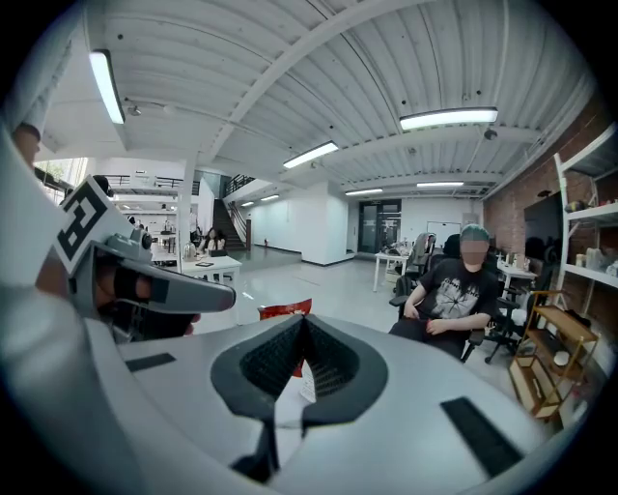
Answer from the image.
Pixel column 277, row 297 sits 2.36 meters from the camera.
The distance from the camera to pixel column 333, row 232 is 4.85 meters.
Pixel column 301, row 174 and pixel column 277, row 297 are 3.50 meters apart.
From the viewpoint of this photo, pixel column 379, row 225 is 4.83 meters away.
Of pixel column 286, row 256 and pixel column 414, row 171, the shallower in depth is pixel column 414, row 171.
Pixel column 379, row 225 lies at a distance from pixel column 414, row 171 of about 2.17 meters.
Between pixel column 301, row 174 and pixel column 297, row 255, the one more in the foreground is pixel column 301, row 174.
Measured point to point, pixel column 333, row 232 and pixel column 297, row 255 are 1.50 meters apart.
